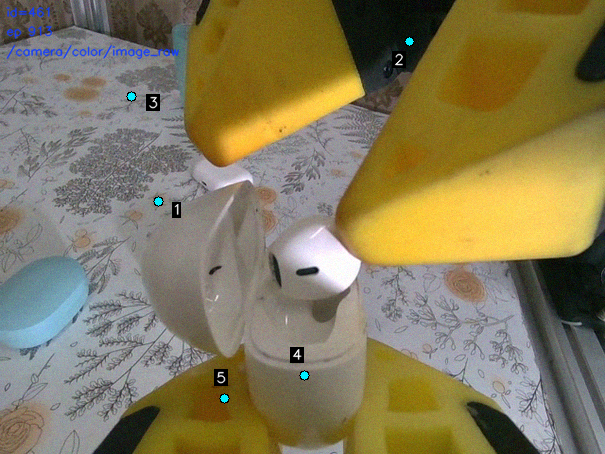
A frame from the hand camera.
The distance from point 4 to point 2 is 11.2 centimeters.
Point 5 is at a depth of 6.8 centimeters.
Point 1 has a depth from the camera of 34.0 centimeters.
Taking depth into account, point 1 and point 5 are 30.4 centimeters apart.
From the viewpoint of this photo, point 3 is 48.3 centimeters away.
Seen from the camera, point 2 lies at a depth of 12.0 centimeters.
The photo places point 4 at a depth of 5.2 centimeters.
